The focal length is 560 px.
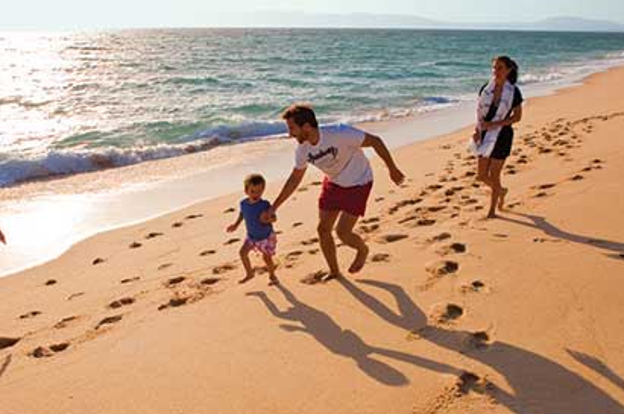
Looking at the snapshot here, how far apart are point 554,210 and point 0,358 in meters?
4.99

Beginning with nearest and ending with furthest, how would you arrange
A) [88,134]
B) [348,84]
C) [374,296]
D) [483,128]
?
[374,296], [483,128], [88,134], [348,84]

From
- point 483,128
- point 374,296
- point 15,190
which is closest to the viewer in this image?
point 374,296

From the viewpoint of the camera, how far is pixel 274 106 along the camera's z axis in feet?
60.0

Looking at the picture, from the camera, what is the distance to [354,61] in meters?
39.4

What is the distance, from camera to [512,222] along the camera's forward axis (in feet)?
17.7

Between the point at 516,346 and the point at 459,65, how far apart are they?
3658cm

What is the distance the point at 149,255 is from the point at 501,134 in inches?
149

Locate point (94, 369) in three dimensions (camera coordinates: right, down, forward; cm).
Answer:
(-130, 97, 323)

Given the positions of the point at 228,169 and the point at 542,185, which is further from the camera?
the point at 228,169

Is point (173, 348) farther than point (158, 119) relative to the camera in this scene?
No

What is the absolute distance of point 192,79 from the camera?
26466mm

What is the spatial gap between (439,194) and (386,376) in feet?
13.7

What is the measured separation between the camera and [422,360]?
10.3 feet

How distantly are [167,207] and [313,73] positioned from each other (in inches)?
930

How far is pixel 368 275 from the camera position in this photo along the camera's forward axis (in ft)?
14.5

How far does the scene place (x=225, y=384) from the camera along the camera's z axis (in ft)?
9.80

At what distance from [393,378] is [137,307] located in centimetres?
223

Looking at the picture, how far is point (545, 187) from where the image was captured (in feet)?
21.6

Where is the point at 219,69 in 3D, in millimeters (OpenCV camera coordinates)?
(-5407, -8023, 32335)

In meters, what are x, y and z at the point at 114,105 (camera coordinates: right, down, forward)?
(-6.85, -3.54, 18.93)

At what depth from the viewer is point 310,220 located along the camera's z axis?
21.2ft

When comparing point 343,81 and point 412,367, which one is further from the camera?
point 343,81
